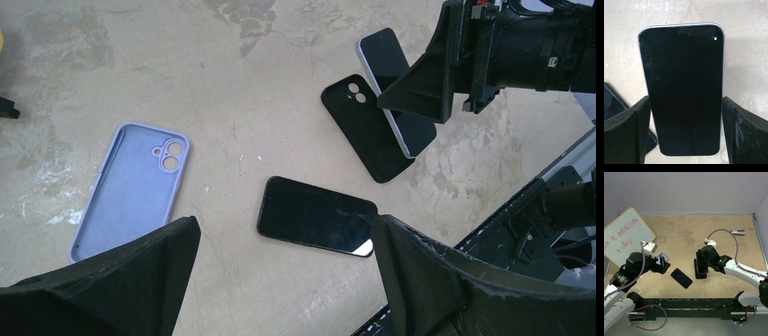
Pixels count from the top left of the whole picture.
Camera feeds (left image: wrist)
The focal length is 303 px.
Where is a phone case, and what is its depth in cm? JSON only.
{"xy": [130, 189], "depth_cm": 30.7}
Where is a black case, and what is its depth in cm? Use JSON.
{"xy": [358, 126], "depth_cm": 41.1}
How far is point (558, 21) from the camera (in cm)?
21.8
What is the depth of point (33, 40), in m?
0.321
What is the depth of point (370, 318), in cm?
35.1
